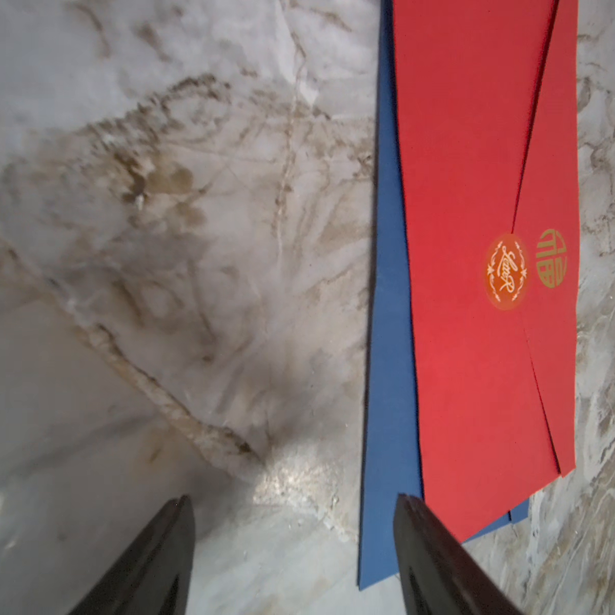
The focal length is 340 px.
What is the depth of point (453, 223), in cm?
13.8
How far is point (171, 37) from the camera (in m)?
0.090
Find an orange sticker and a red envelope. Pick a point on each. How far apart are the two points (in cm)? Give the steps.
Orange sticker: pixel (507, 254), depth ≈ 15.4 cm
Red envelope: pixel (487, 78), depth ≈ 14.3 cm
Gap in the image plane ≈ 6.9 cm
Depth gap = 15.4 - 14.3 = 1.1 cm
Total distance = √(gap in the image plane² + depth gap²) = √(6.9² + 1.1²) = 7.0 cm
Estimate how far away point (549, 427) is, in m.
0.178
